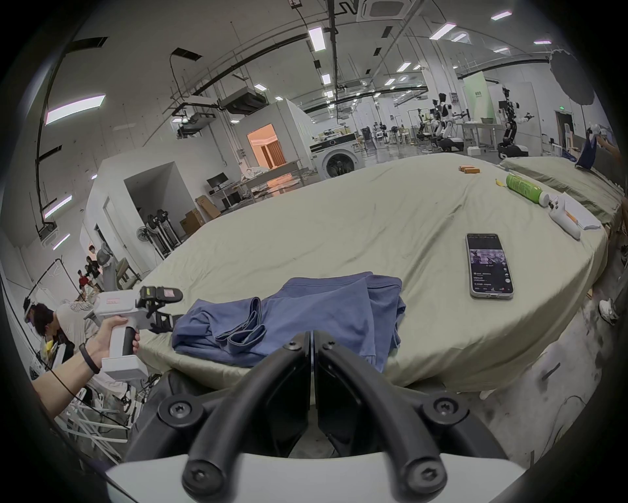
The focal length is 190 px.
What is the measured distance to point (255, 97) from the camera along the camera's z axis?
15.163 feet

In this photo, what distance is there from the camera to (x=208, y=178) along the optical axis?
5521 mm

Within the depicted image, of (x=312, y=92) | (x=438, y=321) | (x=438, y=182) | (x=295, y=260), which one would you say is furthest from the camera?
(x=312, y=92)

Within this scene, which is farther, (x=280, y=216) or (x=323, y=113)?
(x=323, y=113)

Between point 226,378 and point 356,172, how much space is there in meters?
1.120

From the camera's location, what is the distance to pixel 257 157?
6607 mm

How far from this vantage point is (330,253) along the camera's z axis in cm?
41.4

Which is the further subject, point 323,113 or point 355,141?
point 323,113

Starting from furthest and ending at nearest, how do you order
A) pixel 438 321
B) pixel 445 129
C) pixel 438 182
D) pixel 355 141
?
pixel 445 129 → pixel 355 141 → pixel 438 182 → pixel 438 321

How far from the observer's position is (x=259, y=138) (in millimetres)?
6358

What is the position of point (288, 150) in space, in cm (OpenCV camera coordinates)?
(-97.4, -385.2, 636.4)

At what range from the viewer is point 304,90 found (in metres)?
6.064

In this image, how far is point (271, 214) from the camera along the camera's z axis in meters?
0.848

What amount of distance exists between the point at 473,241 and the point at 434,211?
6.34 inches

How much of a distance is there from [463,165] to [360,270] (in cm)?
82.3

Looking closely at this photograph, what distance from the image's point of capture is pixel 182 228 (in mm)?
5338

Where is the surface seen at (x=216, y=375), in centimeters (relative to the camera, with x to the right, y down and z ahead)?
(-17.0, 21.4, 24.6)

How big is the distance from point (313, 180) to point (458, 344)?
538.7cm

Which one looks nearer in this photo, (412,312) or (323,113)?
(412,312)

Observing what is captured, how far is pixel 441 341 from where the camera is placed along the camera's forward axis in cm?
17.1

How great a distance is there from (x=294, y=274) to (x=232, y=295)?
0.530 ft

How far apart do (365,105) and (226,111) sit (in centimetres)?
550.5

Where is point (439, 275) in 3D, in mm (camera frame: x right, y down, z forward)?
(197, 37, 249)
